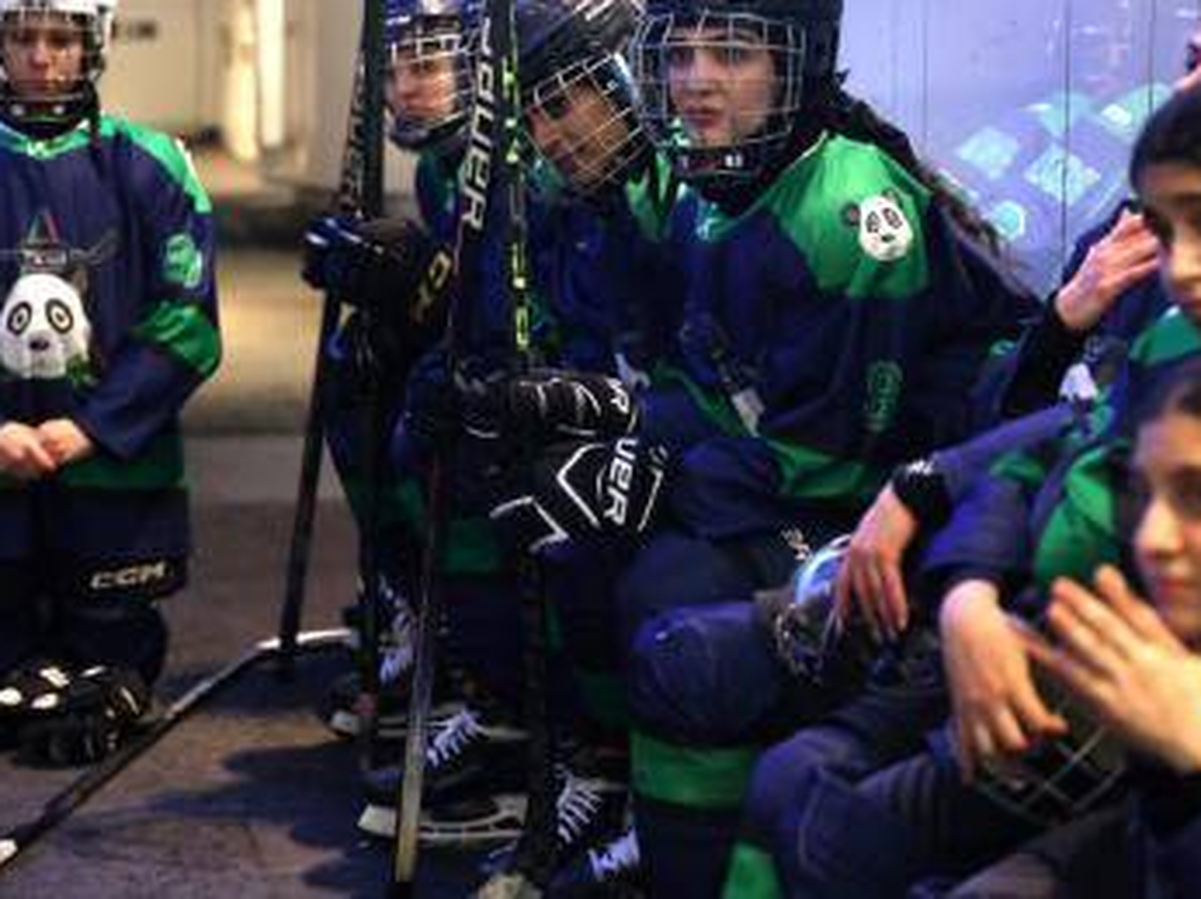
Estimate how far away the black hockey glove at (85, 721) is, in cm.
592.2
